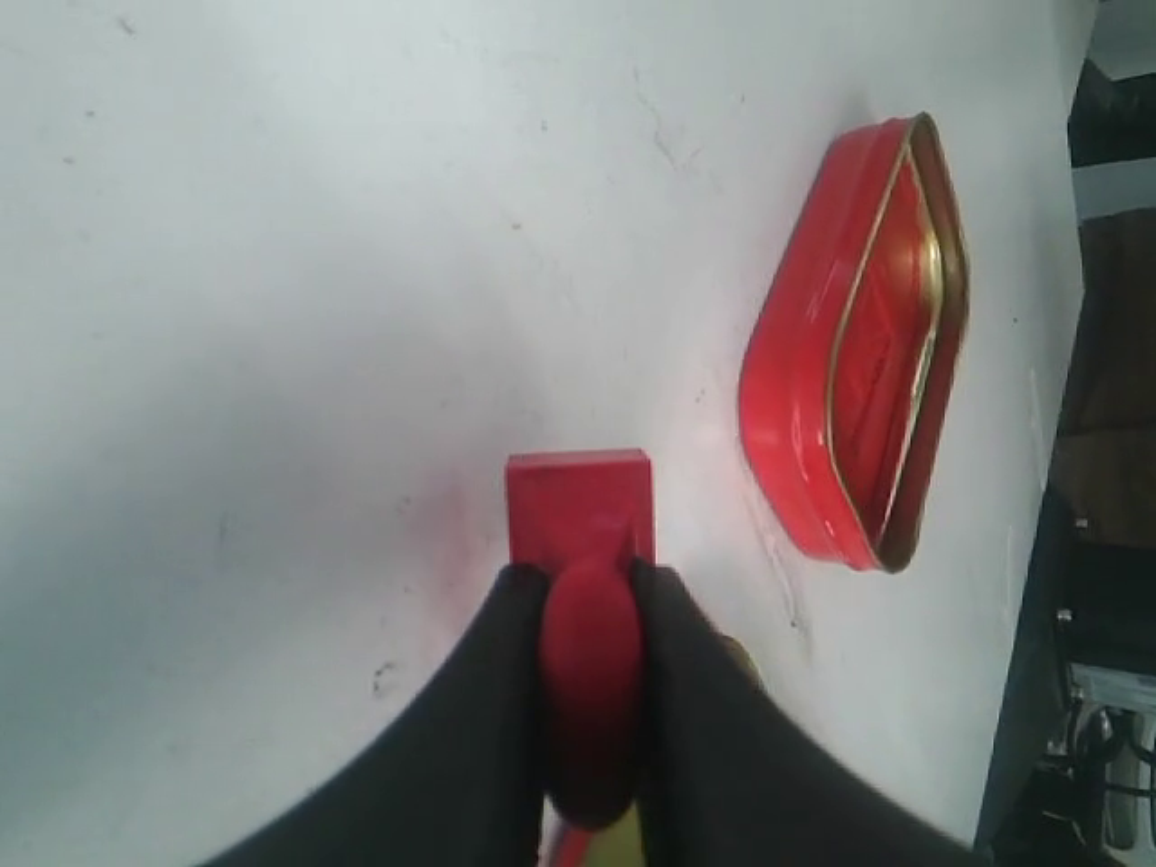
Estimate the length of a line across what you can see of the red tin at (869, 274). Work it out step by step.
True size ≈ 12.5 cm
Opposite edges: (807, 551), (905, 120)
Size in the image = √((905 − 807)² + (551 − 120)²) = 442 px
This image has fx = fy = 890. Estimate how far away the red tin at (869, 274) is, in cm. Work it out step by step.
Distance = focal length × true size ÷ size in the image = 890 × 12.5 ÷ 442 = 25.2 cm
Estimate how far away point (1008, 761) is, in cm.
44.9
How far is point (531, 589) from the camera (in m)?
0.106
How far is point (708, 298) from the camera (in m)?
0.207
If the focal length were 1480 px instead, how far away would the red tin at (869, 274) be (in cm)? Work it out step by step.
Distance = focal length × true size ÷ size in the image = 1480 × 12.5 ÷ 442 = 41.9 cm
